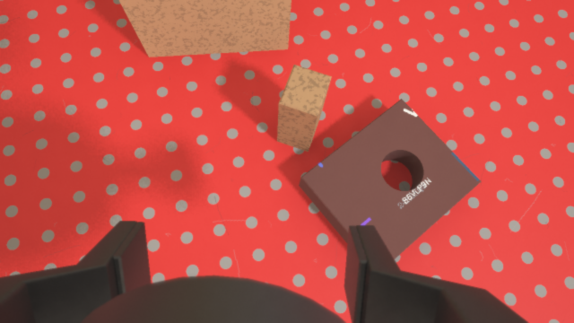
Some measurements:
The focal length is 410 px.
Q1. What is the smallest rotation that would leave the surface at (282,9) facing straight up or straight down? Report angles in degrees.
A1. 90

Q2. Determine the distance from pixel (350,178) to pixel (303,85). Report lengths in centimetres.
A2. 5

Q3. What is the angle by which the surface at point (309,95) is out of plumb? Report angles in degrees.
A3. 90

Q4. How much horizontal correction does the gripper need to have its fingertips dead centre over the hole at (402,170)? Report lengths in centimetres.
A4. 9

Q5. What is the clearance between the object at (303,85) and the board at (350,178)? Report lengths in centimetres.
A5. 1

